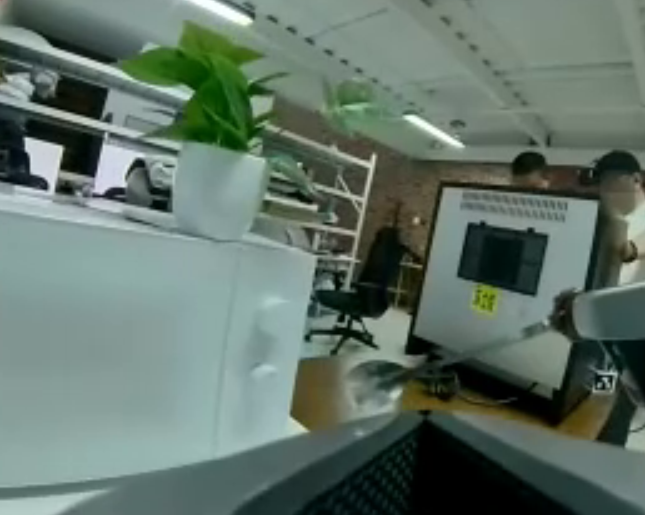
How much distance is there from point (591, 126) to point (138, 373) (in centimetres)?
486.3

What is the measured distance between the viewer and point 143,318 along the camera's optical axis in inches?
13.29

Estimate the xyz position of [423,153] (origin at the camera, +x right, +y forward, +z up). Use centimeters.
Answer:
(128.8, 466.6, 136.2)

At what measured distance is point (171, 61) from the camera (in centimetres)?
32.6

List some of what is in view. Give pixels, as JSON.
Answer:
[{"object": "spoon", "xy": [463, 348]}]

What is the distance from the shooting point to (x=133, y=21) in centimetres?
343.5

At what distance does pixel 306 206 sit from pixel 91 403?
11.158ft

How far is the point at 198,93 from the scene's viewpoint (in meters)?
0.325

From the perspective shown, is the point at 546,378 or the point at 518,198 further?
the point at 518,198

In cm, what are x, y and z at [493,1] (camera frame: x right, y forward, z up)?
(121.7, 229.7, 196.8)

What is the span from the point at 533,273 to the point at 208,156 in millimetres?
668

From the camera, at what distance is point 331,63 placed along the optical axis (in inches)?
154.87

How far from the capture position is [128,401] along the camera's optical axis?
0.340m

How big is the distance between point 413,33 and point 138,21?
2.787 meters

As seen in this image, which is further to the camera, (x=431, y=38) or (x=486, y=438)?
(x=431, y=38)

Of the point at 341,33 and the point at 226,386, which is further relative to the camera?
the point at 341,33

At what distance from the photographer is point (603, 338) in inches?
6.14

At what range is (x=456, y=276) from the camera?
33.81 inches
